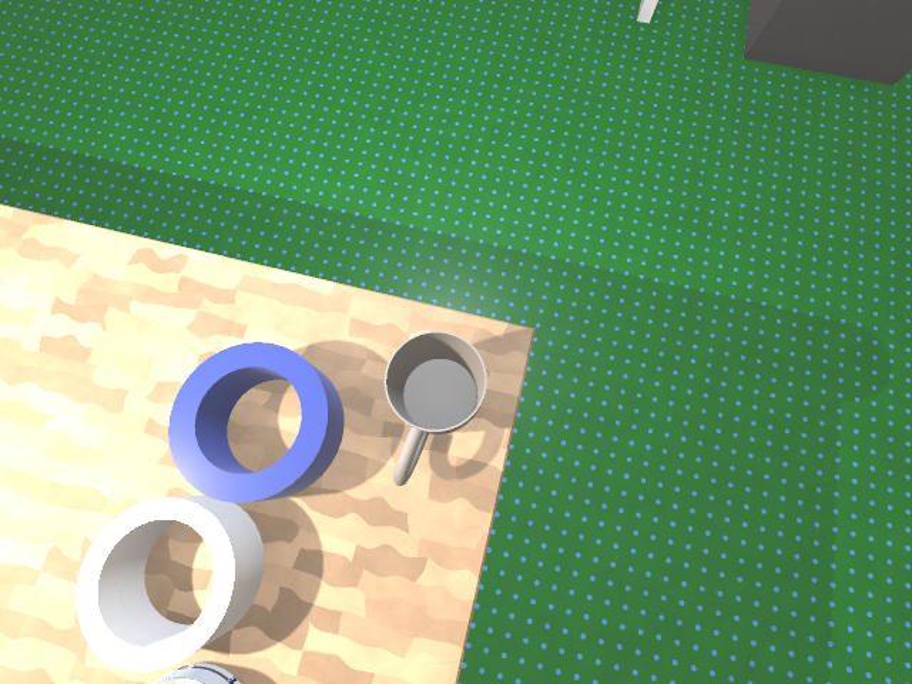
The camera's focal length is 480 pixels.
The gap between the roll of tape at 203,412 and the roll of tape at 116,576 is 0.3 inches.
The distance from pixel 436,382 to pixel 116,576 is 10.2 inches.
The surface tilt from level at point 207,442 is 90°.
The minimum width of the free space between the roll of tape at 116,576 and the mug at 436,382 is 4.4 inches.
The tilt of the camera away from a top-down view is 16°.
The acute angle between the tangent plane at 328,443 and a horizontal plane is 89°.
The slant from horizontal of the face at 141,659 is 0°.
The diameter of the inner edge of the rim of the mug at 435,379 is 2.7 inches.
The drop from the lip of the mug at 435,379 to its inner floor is 2.3 inches.
